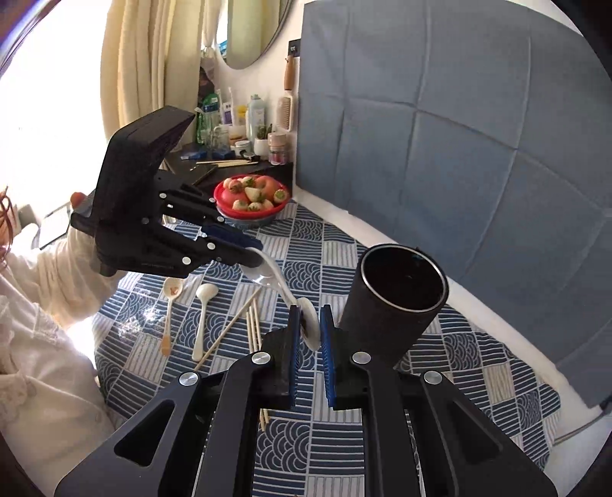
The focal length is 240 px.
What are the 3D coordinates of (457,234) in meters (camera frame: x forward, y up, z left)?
(0.393, 0.039, -0.300)

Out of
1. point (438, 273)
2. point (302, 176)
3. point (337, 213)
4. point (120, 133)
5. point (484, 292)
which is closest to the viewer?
point (120, 133)

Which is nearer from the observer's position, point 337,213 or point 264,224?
point 264,224

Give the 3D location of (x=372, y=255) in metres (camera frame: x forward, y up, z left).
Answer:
(0.259, -0.001, -0.076)

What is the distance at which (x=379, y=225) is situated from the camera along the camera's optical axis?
21.85 inches

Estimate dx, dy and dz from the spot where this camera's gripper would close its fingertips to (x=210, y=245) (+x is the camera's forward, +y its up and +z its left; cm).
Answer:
(5.8, 4.4, 8.1)

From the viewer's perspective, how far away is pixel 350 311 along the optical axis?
25.4 cm

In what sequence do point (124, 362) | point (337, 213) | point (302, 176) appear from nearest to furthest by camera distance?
1. point (124, 362)
2. point (337, 213)
3. point (302, 176)

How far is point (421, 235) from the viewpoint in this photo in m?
0.468

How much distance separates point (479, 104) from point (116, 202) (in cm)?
49.0

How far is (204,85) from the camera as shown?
0.891 metres

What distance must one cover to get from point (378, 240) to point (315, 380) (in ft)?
1.185

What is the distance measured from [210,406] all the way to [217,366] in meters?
0.272

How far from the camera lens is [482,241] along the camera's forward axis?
0.350 m

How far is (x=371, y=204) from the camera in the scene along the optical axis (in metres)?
0.549

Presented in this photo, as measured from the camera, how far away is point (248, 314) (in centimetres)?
36.3

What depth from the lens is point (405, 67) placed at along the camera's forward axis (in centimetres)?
31.9

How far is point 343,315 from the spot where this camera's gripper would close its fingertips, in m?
0.165

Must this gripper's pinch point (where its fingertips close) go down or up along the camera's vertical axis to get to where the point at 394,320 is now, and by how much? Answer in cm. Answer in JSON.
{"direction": "down", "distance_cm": 2.6}

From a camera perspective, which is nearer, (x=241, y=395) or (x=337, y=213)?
(x=241, y=395)

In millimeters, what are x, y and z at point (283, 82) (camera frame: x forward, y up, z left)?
(590, 536, 69)

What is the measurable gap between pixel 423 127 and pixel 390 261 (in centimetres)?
28.8

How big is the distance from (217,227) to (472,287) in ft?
1.584

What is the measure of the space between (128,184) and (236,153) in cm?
74.8

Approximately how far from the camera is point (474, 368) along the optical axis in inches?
11.33

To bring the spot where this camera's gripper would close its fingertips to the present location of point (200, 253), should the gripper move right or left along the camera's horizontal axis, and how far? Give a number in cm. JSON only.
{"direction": "left", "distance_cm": 8.5}

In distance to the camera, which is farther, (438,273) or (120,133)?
(438,273)
